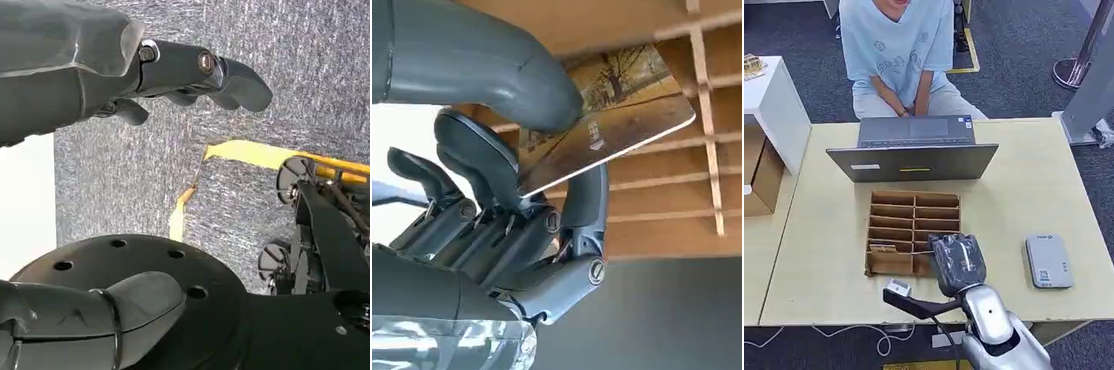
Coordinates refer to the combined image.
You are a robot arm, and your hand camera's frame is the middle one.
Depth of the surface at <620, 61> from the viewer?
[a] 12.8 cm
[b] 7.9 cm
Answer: a
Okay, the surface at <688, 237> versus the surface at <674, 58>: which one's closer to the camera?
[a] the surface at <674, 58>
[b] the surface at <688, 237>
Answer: a
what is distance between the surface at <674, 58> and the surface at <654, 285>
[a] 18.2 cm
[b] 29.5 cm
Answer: a
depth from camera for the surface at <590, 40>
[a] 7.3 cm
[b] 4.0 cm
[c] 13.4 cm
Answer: c
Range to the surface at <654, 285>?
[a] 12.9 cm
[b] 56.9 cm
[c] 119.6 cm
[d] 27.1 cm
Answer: d
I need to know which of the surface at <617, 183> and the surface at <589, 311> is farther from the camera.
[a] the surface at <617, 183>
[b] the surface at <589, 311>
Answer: b
